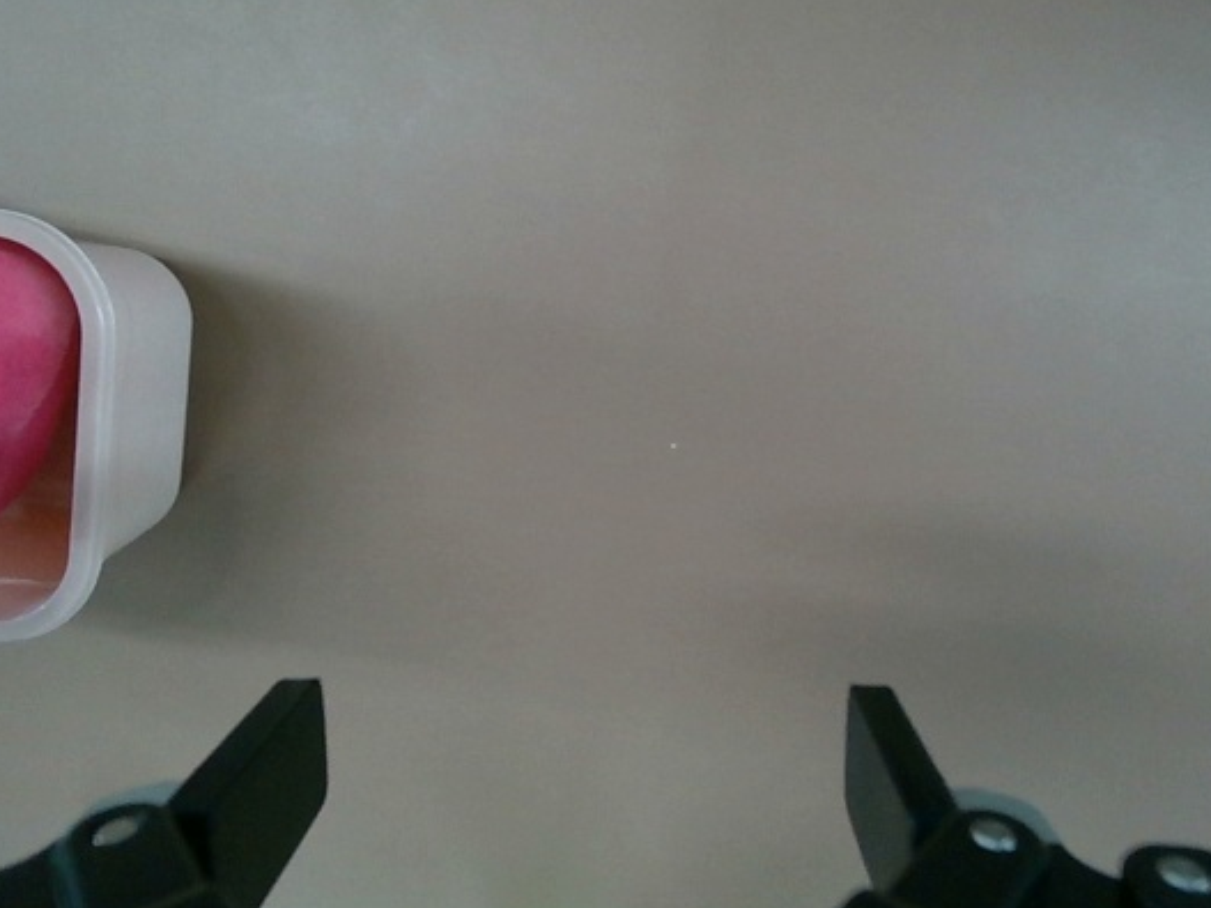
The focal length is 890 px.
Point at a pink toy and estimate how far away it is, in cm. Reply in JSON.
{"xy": [5, 394], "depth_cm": 47.0}
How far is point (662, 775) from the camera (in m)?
0.65
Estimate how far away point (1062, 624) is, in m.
0.62
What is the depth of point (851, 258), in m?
0.59
